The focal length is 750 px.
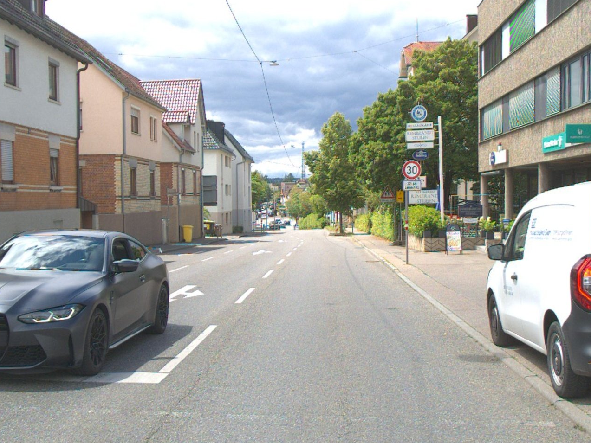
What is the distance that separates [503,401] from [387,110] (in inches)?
1410

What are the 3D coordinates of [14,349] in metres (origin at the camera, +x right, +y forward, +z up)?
(-2.61, 6.89, -1.13)

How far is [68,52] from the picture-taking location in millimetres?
27117

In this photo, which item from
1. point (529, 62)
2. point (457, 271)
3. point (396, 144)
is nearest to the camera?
point (457, 271)

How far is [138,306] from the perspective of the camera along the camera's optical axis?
358 inches

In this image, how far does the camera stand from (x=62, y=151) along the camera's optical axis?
92.1ft

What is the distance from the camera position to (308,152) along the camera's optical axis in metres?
72.8

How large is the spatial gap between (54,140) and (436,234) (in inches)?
628

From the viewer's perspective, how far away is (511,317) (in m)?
8.62

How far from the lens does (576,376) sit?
246 inches

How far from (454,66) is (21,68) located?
25731 millimetres

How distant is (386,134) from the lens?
40722 mm

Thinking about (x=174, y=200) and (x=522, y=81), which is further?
(x=174, y=200)

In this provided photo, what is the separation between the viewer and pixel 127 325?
28.7 feet

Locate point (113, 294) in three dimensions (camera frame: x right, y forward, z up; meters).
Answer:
(-1.99, 8.14, -0.77)

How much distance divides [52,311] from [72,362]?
50 cm

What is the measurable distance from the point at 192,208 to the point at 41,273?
46585mm

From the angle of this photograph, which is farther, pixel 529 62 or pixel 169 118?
pixel 169 118

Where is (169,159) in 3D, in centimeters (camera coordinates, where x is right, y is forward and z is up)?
(-835, 4945, 390)

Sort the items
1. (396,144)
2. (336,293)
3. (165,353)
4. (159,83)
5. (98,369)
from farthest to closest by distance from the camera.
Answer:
(159,83) → (396,144) → (336,293) → (165,353) → (98,369)

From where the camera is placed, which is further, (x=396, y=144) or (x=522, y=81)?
(x=396, y=144)

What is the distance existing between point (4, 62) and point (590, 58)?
58.4 feet

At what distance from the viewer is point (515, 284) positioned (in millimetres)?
8238
